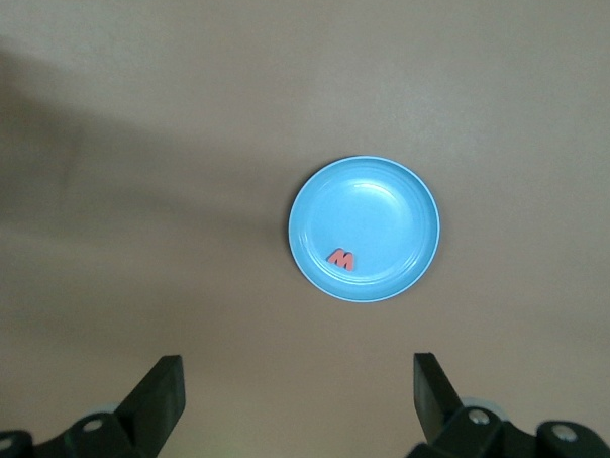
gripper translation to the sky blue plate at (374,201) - right: 0.08 metres, up: 0.04 metres and forward: 0.36 metres
